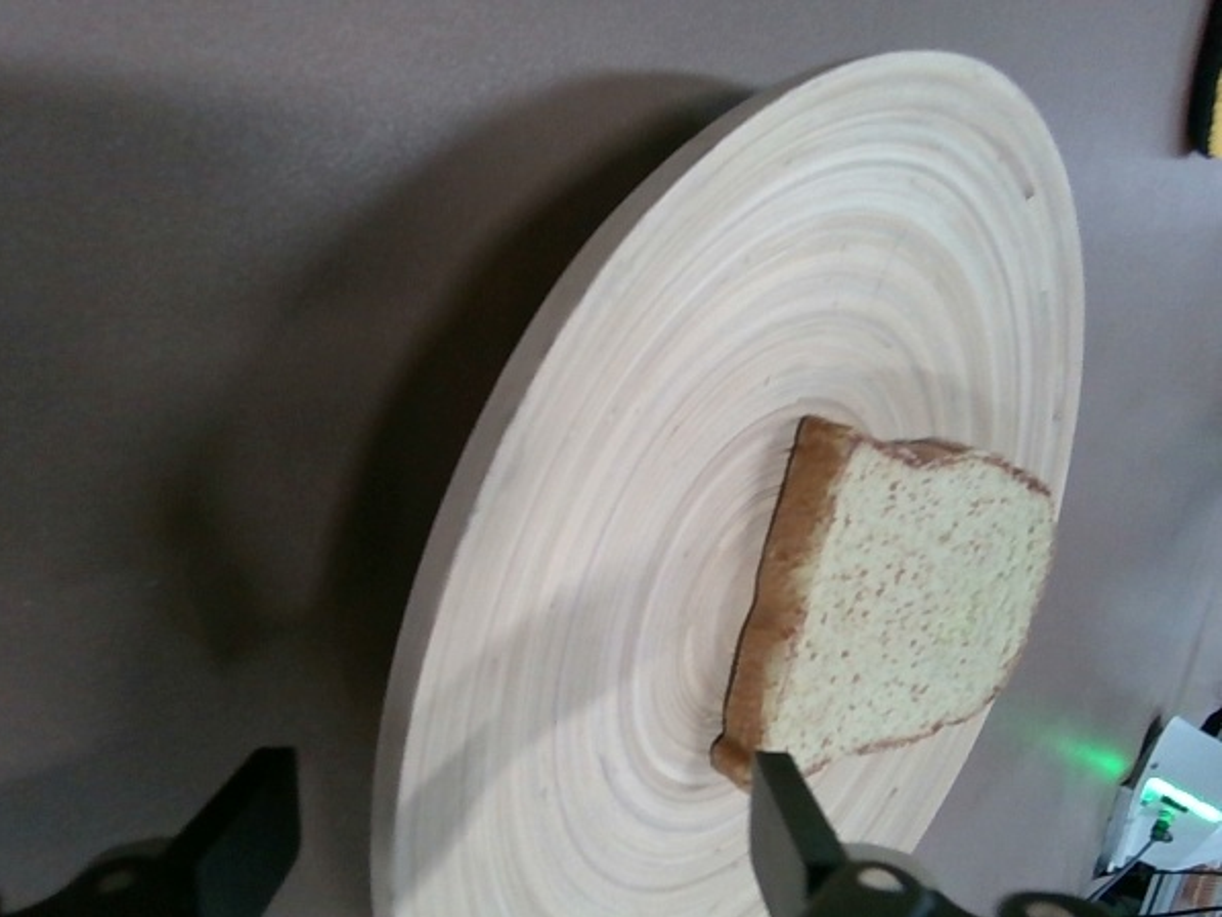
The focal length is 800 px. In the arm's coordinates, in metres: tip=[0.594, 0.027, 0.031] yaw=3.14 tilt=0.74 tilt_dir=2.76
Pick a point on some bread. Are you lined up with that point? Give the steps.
Bread: pixel (905, 557)
Going straight down, the gripper lands at: (497, 778)
Error right in the image ≈ 0.158 m
Error up in the image ≈ 0.006 m
Image right, in the arm's axes = (cos(yaw), sin(yaw)) = (cos(3.14), sin(3.14)) = (-1.000, 0.002)
Image up, in the arm's axes = (-sin(yaw), cos(yaw)) = (-0.002, -1.000)
Move = error right × image right + error up × image up = 0.158 × (-1.000, 0.002) + 0.006 × (-0.002, -1.000) = (-0.158, -0.006) m
New position = tip + move = (0.594, 0.027) + (-0.158, -0.006) = (0.436, 0.021) m
Distance to move = √((-0.158)² + (-0.006)²) = 0.158 m
Lined up (within 0.02 m)? 0.158 ≥ 0.02, so no
